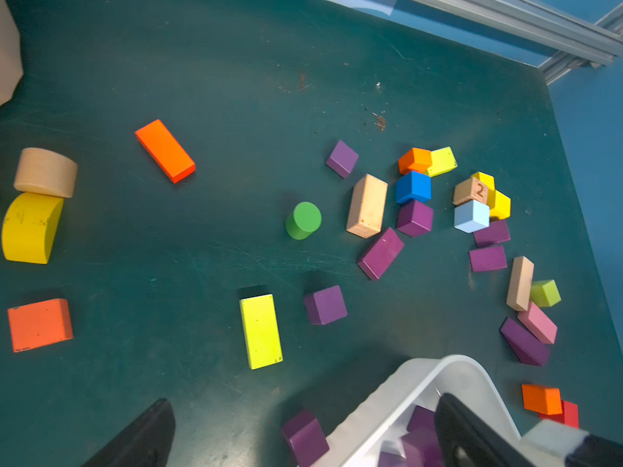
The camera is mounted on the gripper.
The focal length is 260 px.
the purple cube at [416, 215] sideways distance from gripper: Right 5.2 inches.
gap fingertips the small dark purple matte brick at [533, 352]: 16.2 inches.
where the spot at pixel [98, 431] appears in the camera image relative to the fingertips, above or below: Below.
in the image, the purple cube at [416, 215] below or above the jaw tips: Above.
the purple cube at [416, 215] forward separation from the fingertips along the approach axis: 9.1 inches.
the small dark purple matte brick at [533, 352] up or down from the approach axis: Down.
